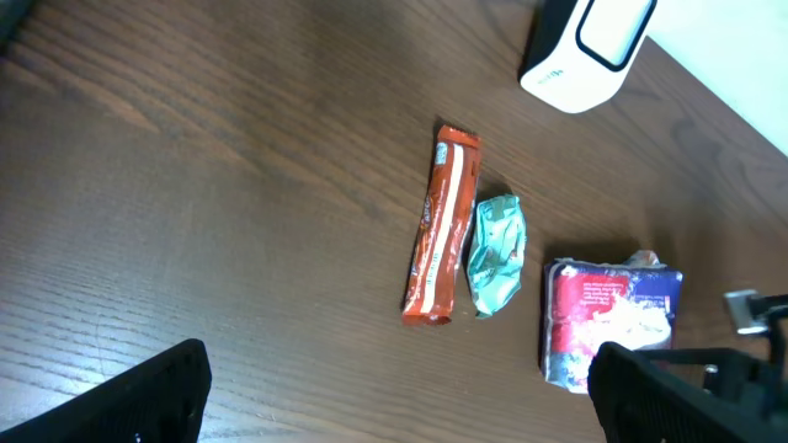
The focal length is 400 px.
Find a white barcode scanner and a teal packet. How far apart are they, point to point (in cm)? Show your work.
White barcode scanner: at (589, 32), depth ≈ 35.5 cm
Teal packet: at (496, 259), depth ≈ 36.1 cm
Offset across the image ≈ 21.9 cm
Depth offset = 36.1 − 35.5 = 0.6 cm
Distance = √(offset across the image² + depth offset²) = √(21.9² + 0.6²) = 21.9 cm
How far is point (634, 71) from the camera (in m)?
0.485
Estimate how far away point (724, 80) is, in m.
0.527
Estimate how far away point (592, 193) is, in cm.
45.3
